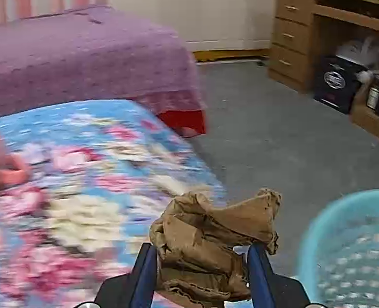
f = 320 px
1. Give me the difference in range between the surface at column 272, row 105 and the crumpled brown paper wad located at column 209, row 253, the first being farther.
A. 86 centimeters
B. 169 centimeters
C. 332 centimeters
B
2. farther from camera: the surface at column 202, row 300 than the surface at column 235, row 8?
A. Yes
B. No
B
3. How far back from the lens is the surface at column 321, row 81?
A. 188 centimeters
B. 108 centimeters
A
4. what is distance of the surface at column 23, row 82 to the camera
A. 45 centimeters
B. 85 centimeters
B
5. For the surface at column 257, row 47 and the surface at column 215, row 76, how much farther from the camera is the first?
A. 25 centimeters
B. 7 centimeters
C. 14 centimeters
D. 47 centimeters
D
